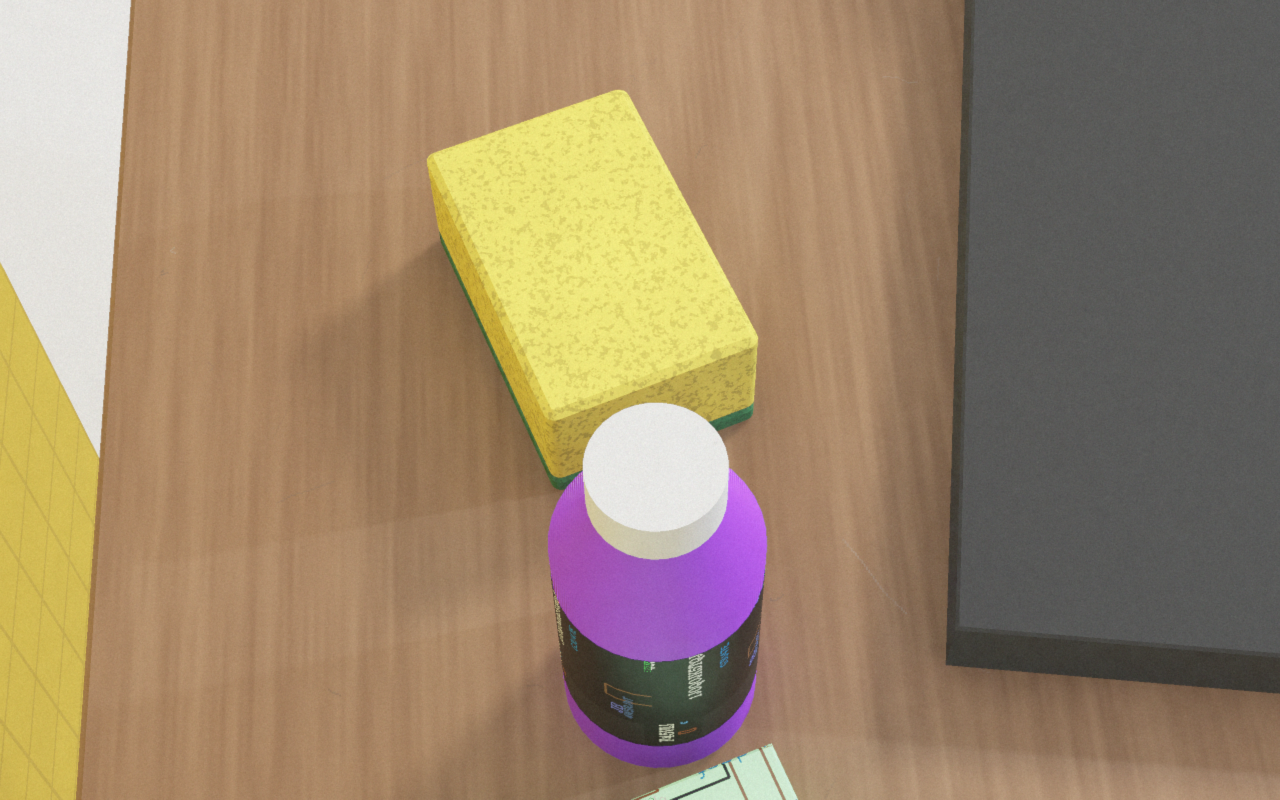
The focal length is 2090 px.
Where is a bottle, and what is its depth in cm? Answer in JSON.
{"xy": [658, 588], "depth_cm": 43.9}
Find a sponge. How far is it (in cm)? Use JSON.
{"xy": [590, 277], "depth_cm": 53.9}
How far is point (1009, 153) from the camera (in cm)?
57.6
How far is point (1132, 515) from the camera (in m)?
0.520
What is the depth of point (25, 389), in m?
0.983
